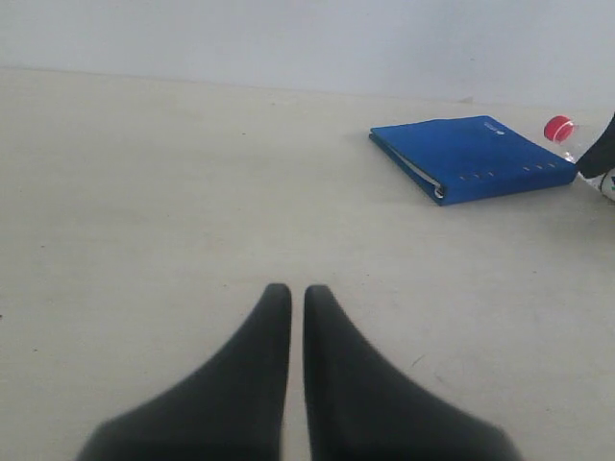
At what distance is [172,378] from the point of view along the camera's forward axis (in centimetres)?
28.1

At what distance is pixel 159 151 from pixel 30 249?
0.552 feet

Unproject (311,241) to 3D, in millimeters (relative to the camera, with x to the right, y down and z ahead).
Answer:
(5, 27, 397)

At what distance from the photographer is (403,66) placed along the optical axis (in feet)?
2.215

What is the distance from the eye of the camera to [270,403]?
0.065 m

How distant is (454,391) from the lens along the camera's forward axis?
29.5 cm

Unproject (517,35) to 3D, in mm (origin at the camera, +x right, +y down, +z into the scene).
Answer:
(294, -242, 663)

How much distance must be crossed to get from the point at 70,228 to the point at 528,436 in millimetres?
351

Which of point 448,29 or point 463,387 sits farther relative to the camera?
point 448,29

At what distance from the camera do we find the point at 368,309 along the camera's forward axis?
34.1 cm

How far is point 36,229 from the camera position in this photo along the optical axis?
373mm

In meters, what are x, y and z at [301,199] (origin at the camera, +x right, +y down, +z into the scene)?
(-0.004, -0.009, 0.444)

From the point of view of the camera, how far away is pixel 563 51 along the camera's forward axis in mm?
685

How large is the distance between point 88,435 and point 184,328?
0.262 feet

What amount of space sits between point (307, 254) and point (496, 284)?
15.3 cm

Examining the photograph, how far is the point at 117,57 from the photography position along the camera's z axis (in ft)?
2.041

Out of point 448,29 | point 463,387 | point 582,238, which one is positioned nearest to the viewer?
point 463,387

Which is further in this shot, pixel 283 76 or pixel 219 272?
pixel 283 76

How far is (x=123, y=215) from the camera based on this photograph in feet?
1.306

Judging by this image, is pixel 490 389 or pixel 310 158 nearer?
pixel 490 389

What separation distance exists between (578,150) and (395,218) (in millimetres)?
338

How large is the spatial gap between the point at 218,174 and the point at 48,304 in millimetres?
197

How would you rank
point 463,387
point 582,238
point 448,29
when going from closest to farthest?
point 463,387 < point 582,238 < point 448,29
